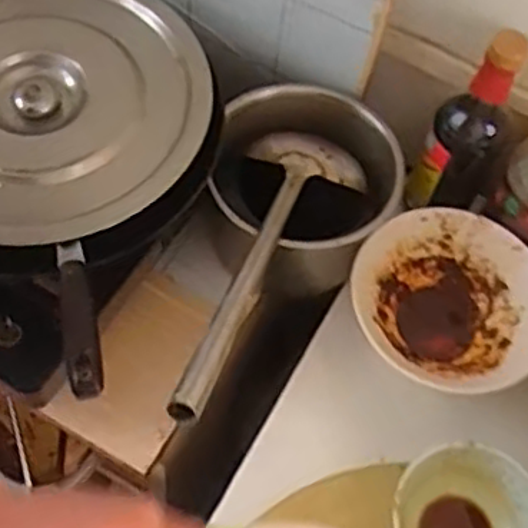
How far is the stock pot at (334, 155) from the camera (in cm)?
76.9
